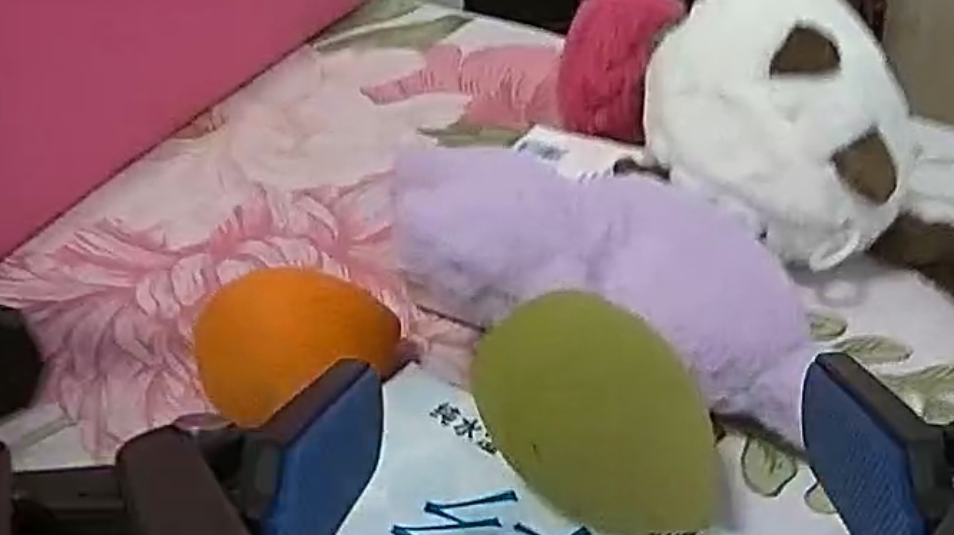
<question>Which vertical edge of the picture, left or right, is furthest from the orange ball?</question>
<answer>right</answer>
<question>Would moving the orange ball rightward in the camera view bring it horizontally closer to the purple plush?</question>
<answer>yes</answer>
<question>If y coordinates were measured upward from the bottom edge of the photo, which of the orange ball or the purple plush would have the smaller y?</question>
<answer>the orange ball</answer>
